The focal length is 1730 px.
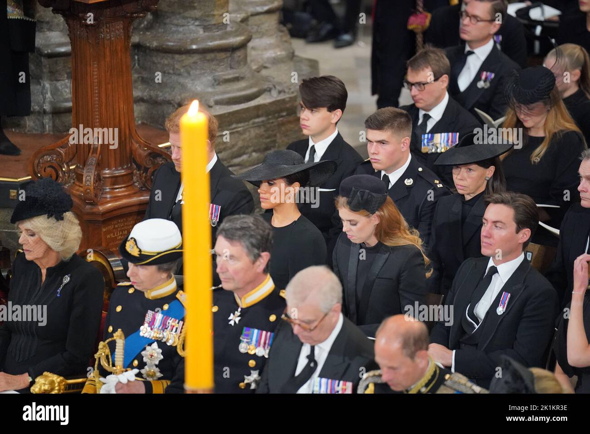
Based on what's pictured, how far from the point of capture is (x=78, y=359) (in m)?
6.96

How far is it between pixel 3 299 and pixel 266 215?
1449 mm

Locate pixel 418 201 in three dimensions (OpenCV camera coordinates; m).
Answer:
(0.59, -0.07, 8.32)

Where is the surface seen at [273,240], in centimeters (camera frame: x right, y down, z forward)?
(-9, 10, 715)

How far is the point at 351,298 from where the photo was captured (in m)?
7.25

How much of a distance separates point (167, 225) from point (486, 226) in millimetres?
1269

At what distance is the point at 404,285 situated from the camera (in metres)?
7.03

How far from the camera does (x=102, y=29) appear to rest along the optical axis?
8906mm

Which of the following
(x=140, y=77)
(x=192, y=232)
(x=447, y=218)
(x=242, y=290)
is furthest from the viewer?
(x=140, y=77)

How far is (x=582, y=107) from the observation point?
1014cm

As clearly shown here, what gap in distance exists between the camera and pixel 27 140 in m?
11.5

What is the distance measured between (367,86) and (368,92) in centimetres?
39

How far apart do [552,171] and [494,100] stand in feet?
6.75

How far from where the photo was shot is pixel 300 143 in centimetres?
934

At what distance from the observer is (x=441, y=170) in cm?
978

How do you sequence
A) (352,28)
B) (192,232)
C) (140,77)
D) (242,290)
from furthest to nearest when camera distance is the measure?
(352,28) > (140,77) > (242,290) > (192,232)

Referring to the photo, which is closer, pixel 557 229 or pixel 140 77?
pixel 557 229

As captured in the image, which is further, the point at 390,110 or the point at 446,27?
the point at 446,27

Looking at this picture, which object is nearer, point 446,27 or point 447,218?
point 447,218

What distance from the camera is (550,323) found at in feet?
21.5

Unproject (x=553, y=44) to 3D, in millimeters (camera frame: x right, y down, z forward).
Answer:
(1632, -1088, 10906)

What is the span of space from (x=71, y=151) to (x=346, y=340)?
406 cm

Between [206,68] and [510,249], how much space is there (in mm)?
5636
